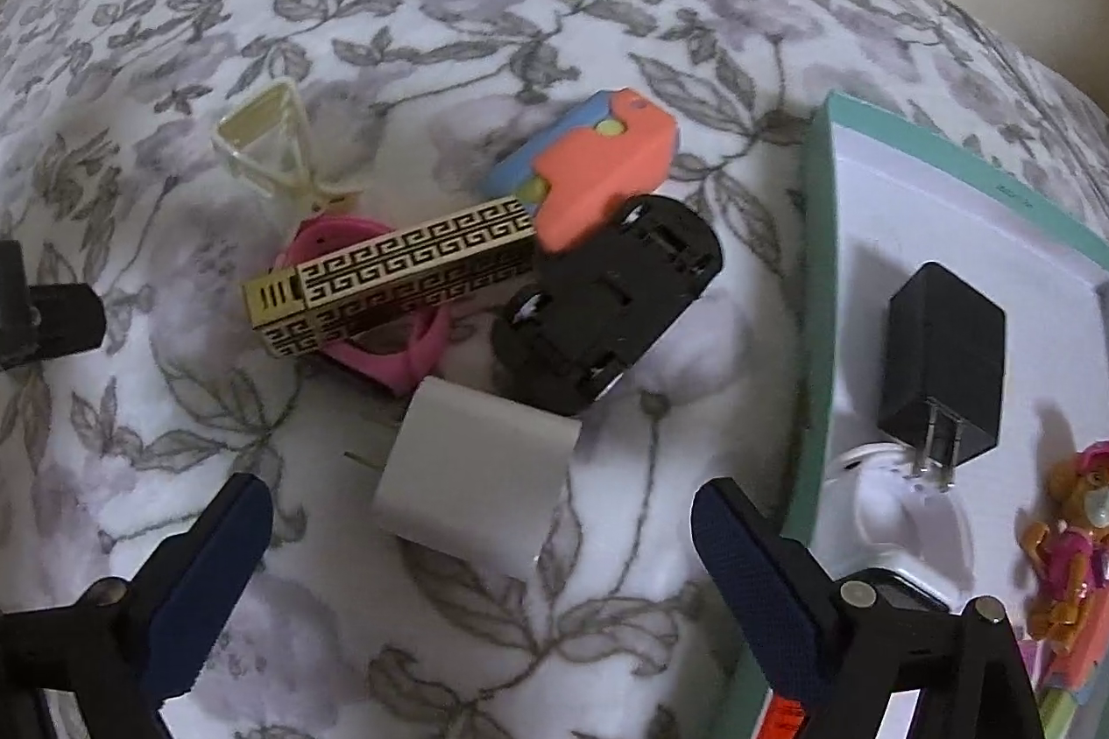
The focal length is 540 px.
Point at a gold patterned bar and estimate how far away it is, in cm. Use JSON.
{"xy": [394, 273], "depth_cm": 13.6}
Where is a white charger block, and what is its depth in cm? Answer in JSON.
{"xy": [473, 483], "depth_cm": 12.3}
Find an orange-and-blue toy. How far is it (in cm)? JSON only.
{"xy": [600, 168], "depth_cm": 16.3}
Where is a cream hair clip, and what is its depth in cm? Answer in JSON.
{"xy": [271, 142], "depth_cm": 15.3}
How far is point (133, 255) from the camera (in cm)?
19.3
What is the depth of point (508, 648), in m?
0.129
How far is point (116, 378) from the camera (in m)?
0.171
